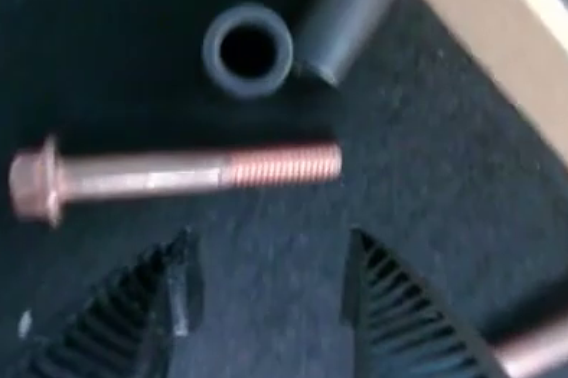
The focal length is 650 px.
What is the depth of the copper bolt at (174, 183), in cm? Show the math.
Physical size ≈ 6.6 cm
Edge pixels: (9, 180), (275, 185)
Size in the image = √((275 - 9)² + (185 - 180)²) = 266 px
Distance from the camera = focal length × physical size / size in the image = 650 × 6.6 / 266 = 16.1 cm
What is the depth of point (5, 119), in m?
0.163
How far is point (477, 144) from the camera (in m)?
0.178
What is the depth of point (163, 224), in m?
0.168
